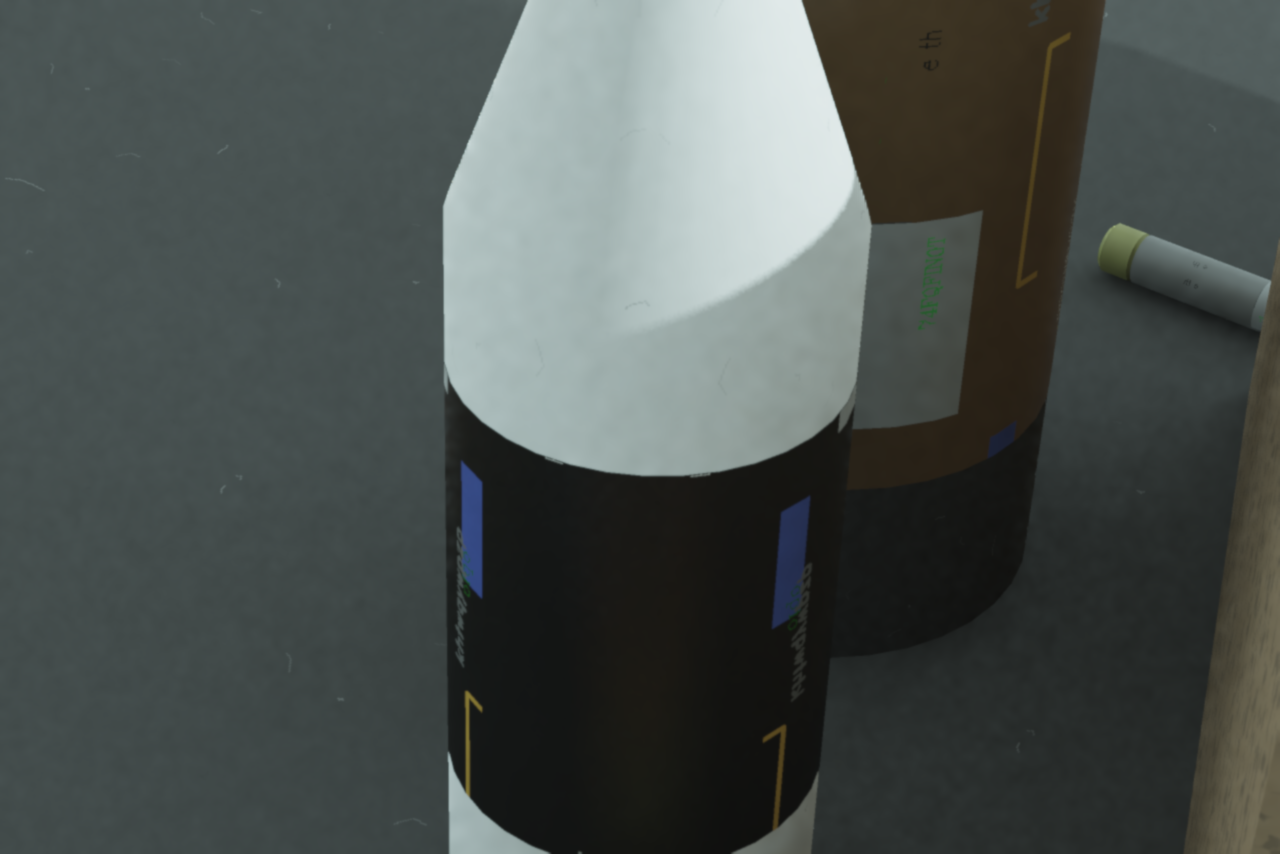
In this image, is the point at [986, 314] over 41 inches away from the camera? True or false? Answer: false
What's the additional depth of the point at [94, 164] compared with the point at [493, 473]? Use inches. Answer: 10.7
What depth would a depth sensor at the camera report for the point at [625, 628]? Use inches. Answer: 15.5
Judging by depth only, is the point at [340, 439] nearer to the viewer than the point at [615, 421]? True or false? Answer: false
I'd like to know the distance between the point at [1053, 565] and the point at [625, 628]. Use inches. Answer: 7.0
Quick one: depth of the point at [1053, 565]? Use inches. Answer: 21.7
